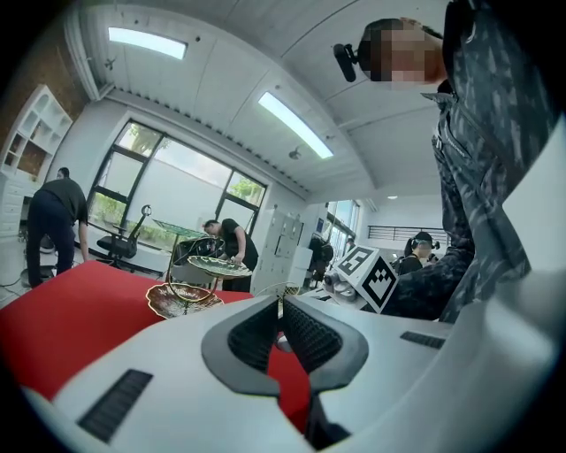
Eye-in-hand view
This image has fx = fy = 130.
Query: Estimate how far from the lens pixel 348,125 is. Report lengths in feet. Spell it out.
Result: Five feet.
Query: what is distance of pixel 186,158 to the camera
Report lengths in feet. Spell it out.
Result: Seven feet.
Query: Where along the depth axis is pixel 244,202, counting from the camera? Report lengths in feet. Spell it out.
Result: Ten feet.
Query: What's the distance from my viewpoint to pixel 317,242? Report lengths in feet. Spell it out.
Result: Twelve feet.
